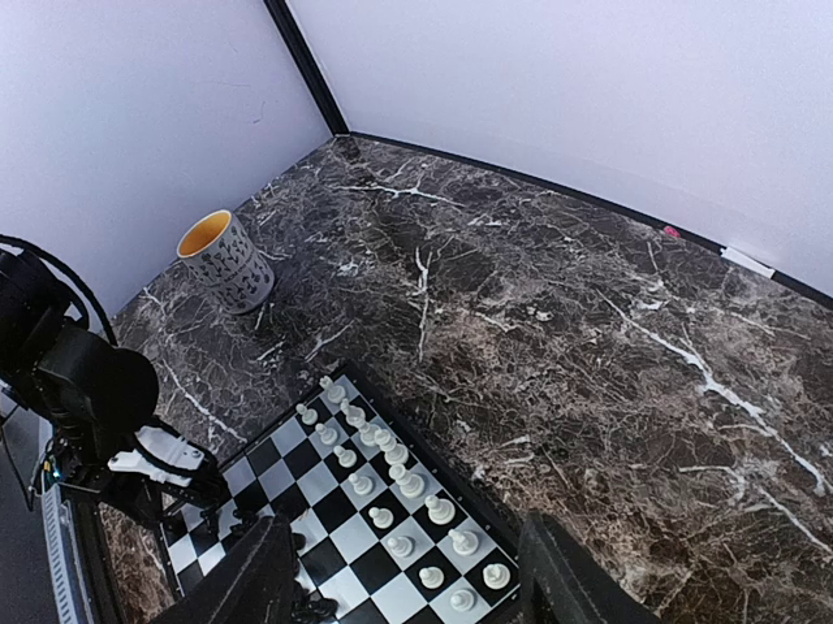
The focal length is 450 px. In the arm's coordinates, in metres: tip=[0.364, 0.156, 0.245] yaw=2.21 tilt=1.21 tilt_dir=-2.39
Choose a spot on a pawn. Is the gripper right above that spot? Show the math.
Pawn: pixel (345, 455)
Going straight down, the gripper lands at: (509, 605)
Gap right in the picture: about -0.126 m
Gap up in the picture: about 0.134 m
Picture right, in the arm's axes = (cos(yaw), sin(yaw)) = (cos(2.21), sin(2.21)) = (-0.597, 0.803)
Picture up, in the arm's axes = (-sin(yaw), cos(yaw)) = (-0.803, -0.597)
Move = gap right * picture right + gap up * picture up = -0.126 * (-0.597, 0.803) + 0.134 * (-0.803, -0.597) = (-0.032, -0.181) m
Goal = tip + move = (0.364, 0.156) + (-0.032, -0.181) = (0.332, -0.025) m
Distance to move = sqrt((-0.032)^2 + (-0.181)^2) = 0.184 m
Lined up (within 0.02 m)? 0.184 >= 0.02, so no
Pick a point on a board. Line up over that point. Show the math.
Board: pixel (290, 475)
Going straight down, the gripper lands at: (509, 605)
Gap right in the picture: about -0.182 m
Gap up in the picture: about 0.123 m
Picture right, in the arm's axes = (cos(yaw), sin(yaw)) = (cos(2.21), sin(2.21)) = (-0.597, 0.803)
Picture up, in the arm's axes = (-sin(yaw), cos(yaw)) = (-0.803, -0.597)
Move = gap right * picture right + gap up * picture up = -0.182 * (-0.597, 0.803) + 0.123 * (-0.803, -0.597) = (0.010, -0.220) m
Goal = tip + move = (0.364, 0.156) + (0.010, -0.220) = (0.374, -0.064) m
Distance to move = sqrt(0.010^2 + (-0.220)^2) = 0.220 m
Lined up before moving (within 0.02 m)? 0.220 >= 0.02, so no
